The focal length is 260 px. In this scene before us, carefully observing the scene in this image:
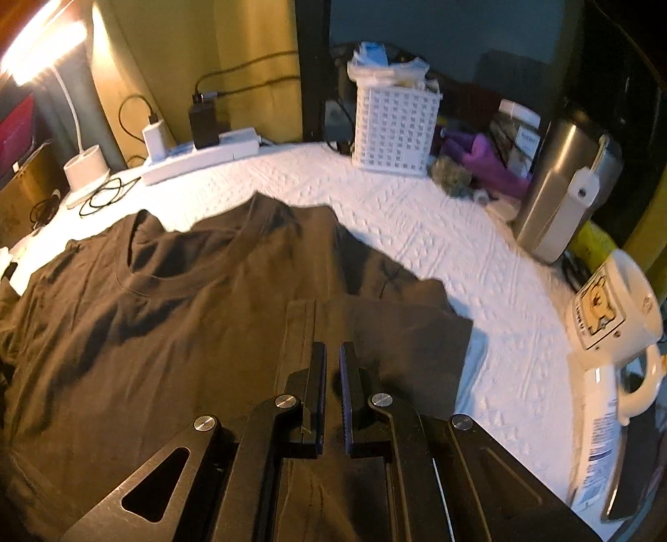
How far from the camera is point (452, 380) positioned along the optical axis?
0.14 meters

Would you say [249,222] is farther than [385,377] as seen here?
Yes

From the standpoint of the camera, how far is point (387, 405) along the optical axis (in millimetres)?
74

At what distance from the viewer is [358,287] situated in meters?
0.18

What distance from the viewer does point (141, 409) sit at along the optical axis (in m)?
0.13

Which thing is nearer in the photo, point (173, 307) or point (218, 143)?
point (173, 307)

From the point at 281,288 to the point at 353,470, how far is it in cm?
13.1

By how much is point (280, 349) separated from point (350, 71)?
0.995 ft

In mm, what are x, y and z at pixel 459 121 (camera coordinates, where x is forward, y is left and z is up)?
(316, -201, 257)

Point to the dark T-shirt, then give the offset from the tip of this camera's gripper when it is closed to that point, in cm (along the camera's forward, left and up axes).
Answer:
[175, 316], offset (4.2, 12.0, 1.2)

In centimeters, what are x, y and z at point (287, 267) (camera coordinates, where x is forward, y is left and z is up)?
(20.0, 3.4, 1.4)

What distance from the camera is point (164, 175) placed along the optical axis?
303mm

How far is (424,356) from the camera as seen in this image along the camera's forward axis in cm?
14.5

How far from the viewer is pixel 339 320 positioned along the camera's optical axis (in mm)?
161

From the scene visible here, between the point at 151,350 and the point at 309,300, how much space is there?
0.13 metres

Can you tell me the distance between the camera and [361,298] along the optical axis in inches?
6.64

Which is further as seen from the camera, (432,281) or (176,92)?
(176,92)

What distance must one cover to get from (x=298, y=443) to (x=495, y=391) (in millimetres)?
149
